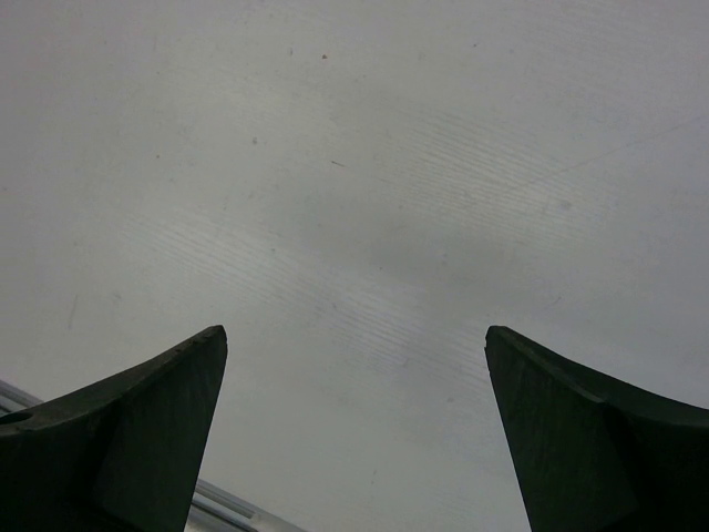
For this image, determine the depth of point (332, 446). -> Maybe 32.0 cm.
If you measured from the camera, how much farther would point (236, 198) be than point (587, 461)? -> By about 22.8 cm.
Checking: how far is point (235, 429) from my camera right now? -> About 33.4 cm from the camera.
